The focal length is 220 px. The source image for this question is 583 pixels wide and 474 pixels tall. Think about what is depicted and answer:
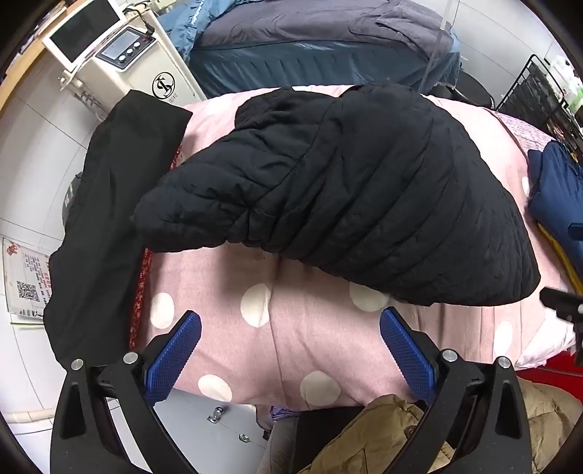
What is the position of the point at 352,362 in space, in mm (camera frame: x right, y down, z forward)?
(97, 186, 311)

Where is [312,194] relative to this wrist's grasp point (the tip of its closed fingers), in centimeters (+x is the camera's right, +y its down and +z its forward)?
(1.5, -7.0, 2.2)

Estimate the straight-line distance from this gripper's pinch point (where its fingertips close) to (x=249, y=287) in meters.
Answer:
0.245

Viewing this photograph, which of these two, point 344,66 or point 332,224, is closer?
point 332,224

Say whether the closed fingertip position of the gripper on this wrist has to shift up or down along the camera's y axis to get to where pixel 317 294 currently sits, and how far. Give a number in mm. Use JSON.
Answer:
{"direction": "down", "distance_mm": 44}

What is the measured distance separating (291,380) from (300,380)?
16 mm

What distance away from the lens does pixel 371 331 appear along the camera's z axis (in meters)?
0.319

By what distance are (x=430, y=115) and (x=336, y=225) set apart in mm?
114

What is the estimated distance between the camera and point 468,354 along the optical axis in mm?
276

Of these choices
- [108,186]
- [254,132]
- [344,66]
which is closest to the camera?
[254,132]

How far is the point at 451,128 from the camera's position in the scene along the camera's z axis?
0.419 feet

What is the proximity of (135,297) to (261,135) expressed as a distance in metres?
0.354

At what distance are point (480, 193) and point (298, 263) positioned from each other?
0.283 metres

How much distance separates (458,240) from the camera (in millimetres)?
143

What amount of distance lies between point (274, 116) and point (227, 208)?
7.9cm

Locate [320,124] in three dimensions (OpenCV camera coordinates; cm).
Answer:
(2.0, -8.0, 13.5)

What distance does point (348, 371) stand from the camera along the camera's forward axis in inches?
12.13

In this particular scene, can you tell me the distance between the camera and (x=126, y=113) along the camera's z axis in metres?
0.284

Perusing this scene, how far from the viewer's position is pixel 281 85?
3.392 ft

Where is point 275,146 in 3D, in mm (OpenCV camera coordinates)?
(-11, -69, 146)

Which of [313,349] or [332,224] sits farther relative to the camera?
[313,349]

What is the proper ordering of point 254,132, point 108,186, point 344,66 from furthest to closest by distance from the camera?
point 344,66
point 108,186
point 254,132

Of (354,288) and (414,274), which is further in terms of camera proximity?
(354,288)

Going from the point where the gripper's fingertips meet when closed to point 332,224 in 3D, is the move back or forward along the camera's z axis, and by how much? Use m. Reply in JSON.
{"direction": "forward", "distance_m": 0.033}

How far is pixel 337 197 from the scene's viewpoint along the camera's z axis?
149 millimetres

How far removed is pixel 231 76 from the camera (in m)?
1.065

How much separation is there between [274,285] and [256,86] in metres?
1.291
